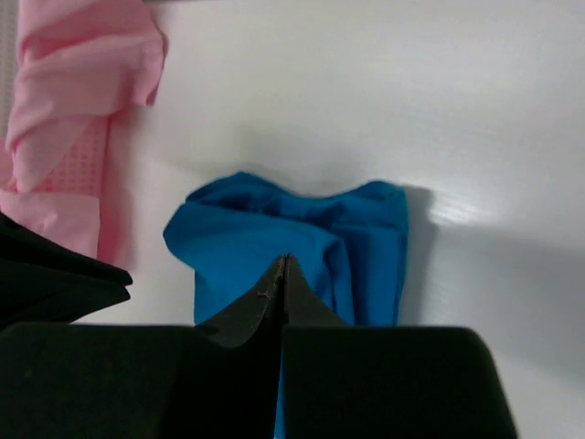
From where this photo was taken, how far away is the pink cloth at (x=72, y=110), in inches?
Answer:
15.2in
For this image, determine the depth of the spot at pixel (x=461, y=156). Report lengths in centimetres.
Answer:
22.9cm
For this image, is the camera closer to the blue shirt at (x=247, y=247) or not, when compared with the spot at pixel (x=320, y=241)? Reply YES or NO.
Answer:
NO
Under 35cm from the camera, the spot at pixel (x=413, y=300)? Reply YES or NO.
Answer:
YES
